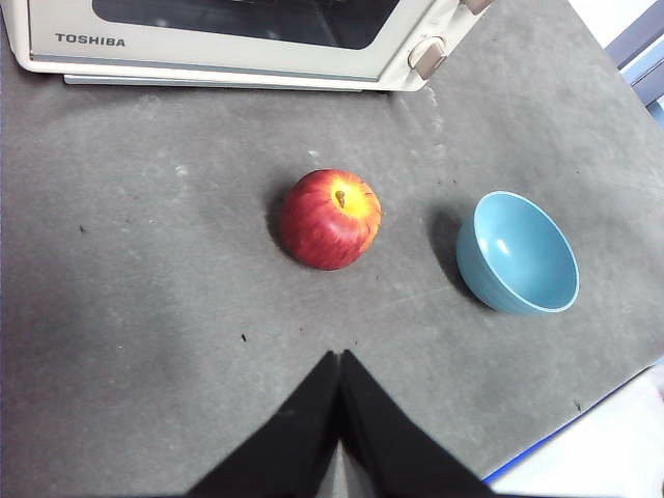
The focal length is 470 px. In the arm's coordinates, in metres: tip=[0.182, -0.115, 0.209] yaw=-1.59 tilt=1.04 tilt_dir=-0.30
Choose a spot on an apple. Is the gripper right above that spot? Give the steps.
Apple: pixel (330, 218)
Spot straight below the gripper: (195, 486)
Offset right in the image ≈ 0.050 m
Offset up in the image ≈ 0.161 m
Image right, in the arm's axes = (cos(yaw), sin(yaw)) = (cos(-1.59), sin(-1.59)) = (-0.019, -1.000)
Image up, in the arm's axes = (-sin(yaw), cos(yaw)) = (1.000, -0.019)
Move = offset right × image right + offset up × image up = 0.050 × (-0.019, -1.000) + 0.161 × (1.000, -0.019) = (0.160, -0.053) m
Target = tip + move = (0.182, -0.115) + (0.160, -0.053) = (0.342, -0.168) m
Length of the move = √(0.160² + (-0.053)²) = 0.169 m
Lined up (within 0.02 m)? 0.169 ≥ 0.02, so no
